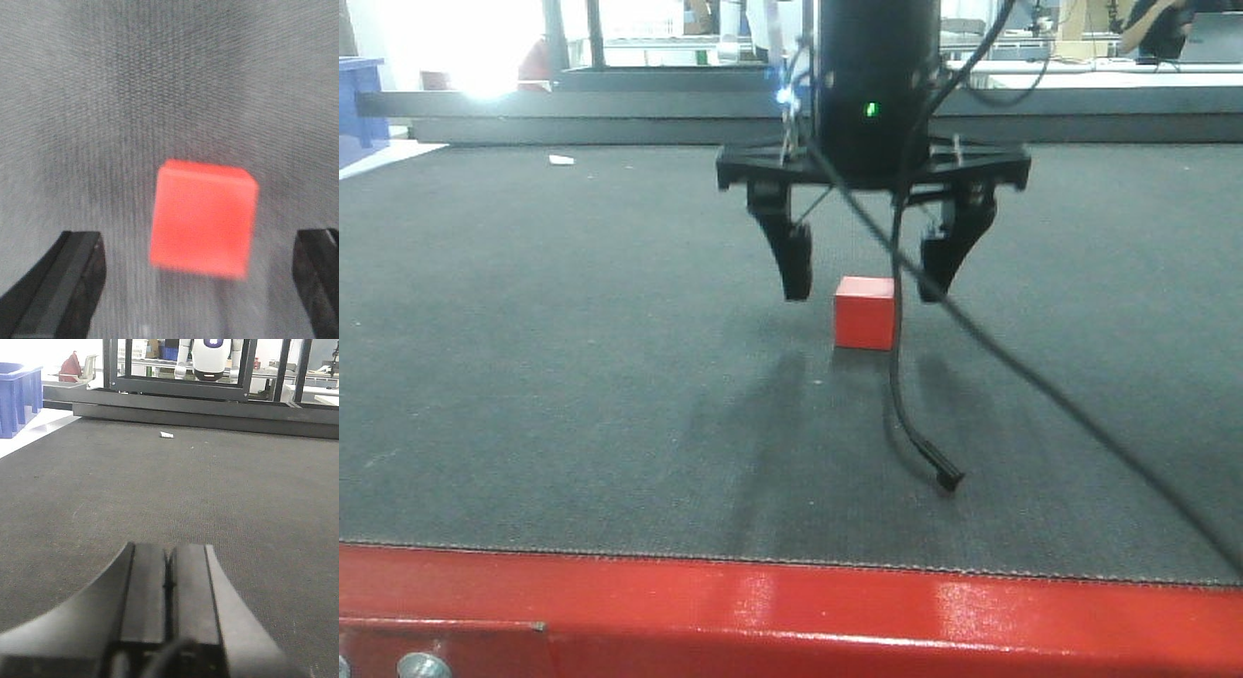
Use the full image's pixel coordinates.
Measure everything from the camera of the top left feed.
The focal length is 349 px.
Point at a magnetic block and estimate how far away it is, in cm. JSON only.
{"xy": [203, 219], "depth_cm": 12.1}
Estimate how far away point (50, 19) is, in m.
0.149
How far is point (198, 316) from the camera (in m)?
0.161
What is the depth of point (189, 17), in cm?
14.9
